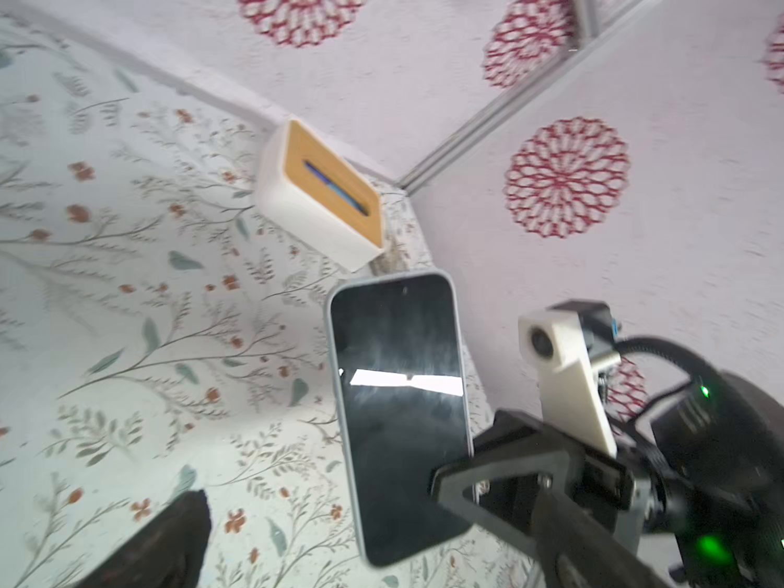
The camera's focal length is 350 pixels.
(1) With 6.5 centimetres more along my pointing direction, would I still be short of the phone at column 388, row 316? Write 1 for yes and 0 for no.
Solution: 1
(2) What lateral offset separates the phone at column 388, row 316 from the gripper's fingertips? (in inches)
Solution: right by 0.4 inches
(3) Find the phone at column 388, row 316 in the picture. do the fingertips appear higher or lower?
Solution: lower
